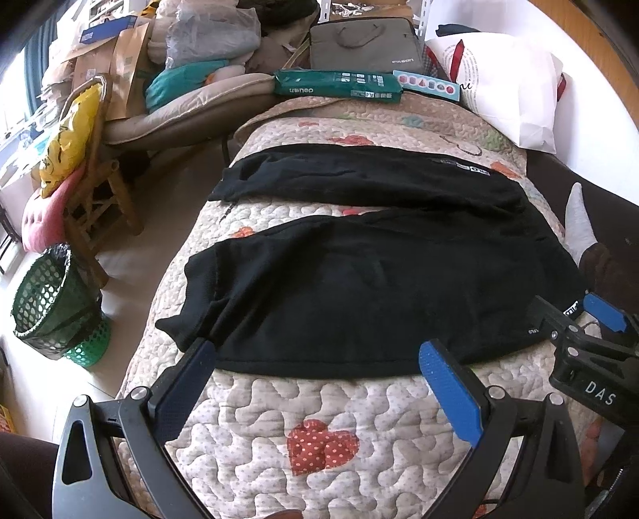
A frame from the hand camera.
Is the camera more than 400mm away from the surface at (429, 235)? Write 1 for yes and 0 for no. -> 0
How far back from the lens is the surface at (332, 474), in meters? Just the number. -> 0.117
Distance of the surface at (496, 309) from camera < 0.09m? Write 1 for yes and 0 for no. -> 0
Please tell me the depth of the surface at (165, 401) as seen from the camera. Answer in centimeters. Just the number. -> 6.1
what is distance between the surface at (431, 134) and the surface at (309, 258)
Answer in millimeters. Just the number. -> 503
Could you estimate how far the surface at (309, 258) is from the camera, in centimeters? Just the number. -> 22.6
